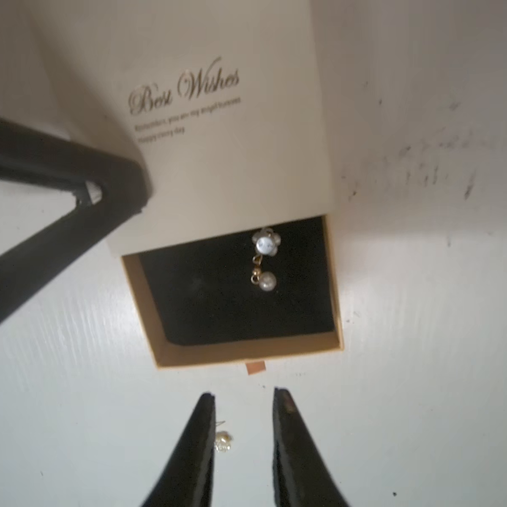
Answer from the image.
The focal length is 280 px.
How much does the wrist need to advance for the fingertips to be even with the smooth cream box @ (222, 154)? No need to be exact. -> 4 centimetres.
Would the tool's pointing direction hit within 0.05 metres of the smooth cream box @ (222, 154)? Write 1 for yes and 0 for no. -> 0
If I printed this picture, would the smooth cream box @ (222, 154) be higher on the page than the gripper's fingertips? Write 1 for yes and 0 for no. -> 1.
